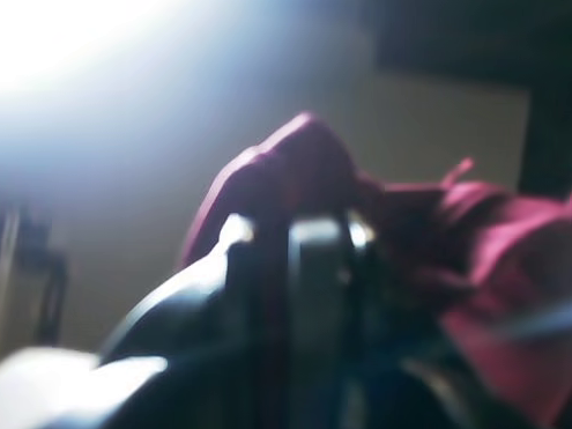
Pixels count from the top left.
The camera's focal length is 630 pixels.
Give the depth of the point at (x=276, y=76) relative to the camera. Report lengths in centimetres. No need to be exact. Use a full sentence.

The point at (x=276, y=76) lies at roughly 258 centimetres from the camera.

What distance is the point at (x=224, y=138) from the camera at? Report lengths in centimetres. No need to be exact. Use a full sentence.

The camera sees the point at (x=224, y=138) at a depth of 256 centimetres.

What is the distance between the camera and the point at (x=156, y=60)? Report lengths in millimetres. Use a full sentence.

In this image, the depth of the point at (x=156, y=60) is roughly 2581 millimetres.

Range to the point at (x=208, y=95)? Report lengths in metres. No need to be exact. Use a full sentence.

Looking through the camera, the point at (x=208, y=95) is about 2.57 metres away.

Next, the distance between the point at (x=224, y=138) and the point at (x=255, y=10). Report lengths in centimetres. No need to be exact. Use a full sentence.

As the crow flies, the point at (x=224, y=138) to the point at (x=255, y=10) is 51 centimetres.

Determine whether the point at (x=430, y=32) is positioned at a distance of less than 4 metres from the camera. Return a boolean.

true

